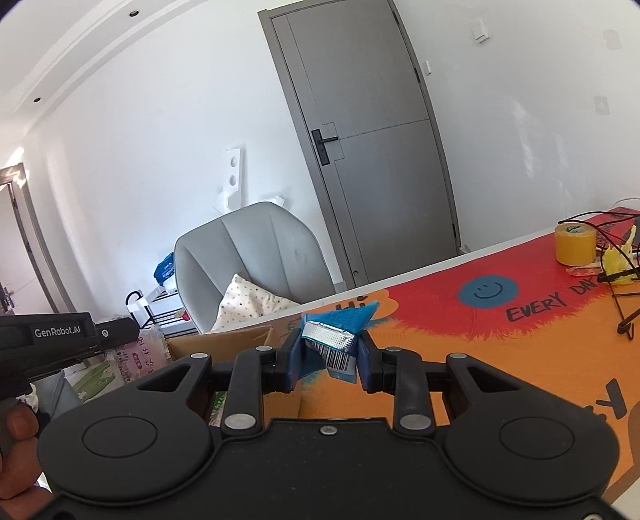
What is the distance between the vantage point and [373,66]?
1.536 meters

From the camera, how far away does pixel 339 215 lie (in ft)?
6.138

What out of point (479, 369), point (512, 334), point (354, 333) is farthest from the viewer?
point (512, 334)

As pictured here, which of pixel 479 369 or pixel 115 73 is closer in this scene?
pixel 479 369

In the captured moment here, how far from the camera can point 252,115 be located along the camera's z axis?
5.353 feet

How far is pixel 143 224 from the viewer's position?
1.851 metres

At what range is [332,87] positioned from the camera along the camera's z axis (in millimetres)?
1584

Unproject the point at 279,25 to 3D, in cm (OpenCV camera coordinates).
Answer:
(-31.8, -149.2, 141.4)

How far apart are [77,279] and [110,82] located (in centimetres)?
168.8

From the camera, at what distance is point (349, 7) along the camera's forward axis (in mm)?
1373

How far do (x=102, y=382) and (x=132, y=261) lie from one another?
1.048 meters

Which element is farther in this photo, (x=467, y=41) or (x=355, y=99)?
(x=355, y=99)

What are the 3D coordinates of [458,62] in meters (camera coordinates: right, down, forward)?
(0.603, -0.946, 1.072)

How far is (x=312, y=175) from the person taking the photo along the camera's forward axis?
5.829 ft

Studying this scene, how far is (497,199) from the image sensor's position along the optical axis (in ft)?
4.072

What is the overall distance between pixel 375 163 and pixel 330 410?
66.33 inches

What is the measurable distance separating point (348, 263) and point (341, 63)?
51.53 inches

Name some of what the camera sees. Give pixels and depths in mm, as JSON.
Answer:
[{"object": "blue snack packet", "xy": [334, 338], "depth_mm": 122}, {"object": "box", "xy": [224, 340], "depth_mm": 303}]
